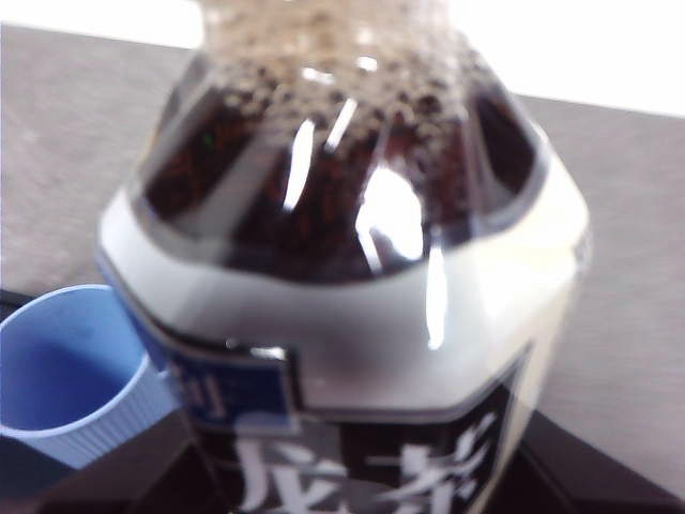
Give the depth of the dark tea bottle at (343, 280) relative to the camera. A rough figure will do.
0.13 metres
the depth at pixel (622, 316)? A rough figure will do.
0.40 metres
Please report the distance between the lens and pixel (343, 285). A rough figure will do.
0.13 metres
